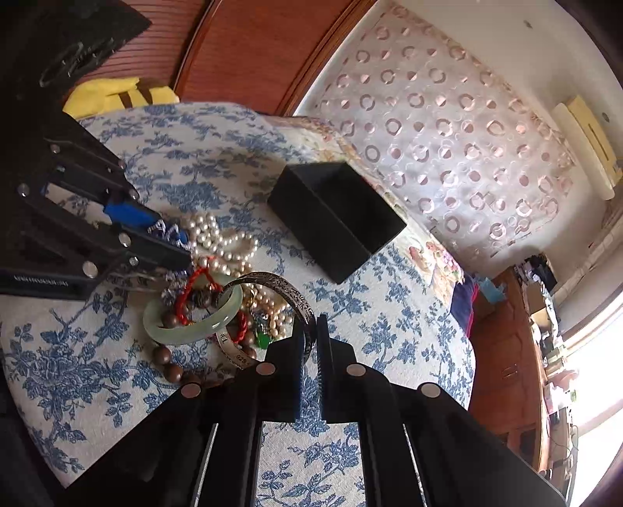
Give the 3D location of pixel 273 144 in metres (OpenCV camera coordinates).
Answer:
(-0.062, -0.201, 0.368)

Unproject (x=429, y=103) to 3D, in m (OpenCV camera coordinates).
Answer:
(0.965, -1.295, 1.449)

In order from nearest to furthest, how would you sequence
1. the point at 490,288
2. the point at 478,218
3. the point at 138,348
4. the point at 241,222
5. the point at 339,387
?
1. the point at 339,387
2. the point at 138,348
3. the point at 241,222
4. the point at 490,288
5. the point at 478,218

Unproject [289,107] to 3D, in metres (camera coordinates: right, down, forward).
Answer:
(-0.128, -0.940, 1.230)

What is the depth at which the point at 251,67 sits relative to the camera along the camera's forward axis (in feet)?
2.588

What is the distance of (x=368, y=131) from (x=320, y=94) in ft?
1.987

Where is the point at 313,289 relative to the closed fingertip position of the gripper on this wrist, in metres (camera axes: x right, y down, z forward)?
(0.002, -0.011, 0.105)

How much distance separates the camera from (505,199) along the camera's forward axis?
1.424 metres

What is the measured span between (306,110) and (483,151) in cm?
167.0

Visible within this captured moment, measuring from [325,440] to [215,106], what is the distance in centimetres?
52.4

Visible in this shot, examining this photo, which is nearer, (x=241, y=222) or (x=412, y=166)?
(x=241, y=222)

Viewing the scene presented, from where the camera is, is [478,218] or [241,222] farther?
[478,218]

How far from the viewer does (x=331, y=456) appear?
143 millimetres

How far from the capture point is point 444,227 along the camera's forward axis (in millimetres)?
1853

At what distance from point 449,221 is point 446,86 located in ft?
3.843

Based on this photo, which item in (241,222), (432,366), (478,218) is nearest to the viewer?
(241,222)

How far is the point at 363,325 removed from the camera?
0.240 meters

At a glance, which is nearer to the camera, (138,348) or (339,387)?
(339,387)

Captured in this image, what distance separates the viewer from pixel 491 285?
138.9 cm

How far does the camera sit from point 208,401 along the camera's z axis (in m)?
0.065

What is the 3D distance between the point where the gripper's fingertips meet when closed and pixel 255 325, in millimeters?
61

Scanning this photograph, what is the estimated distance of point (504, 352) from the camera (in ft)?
3.422

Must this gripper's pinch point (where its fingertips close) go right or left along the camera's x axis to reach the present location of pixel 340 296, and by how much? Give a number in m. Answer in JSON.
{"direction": "right", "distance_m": 0.030}

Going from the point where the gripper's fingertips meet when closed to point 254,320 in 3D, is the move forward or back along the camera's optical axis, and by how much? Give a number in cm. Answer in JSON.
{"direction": "forward", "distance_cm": 4.5}

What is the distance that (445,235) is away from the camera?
187.0 centimetres

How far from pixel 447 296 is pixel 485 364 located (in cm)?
66.8

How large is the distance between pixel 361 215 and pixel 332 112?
6.840 feet
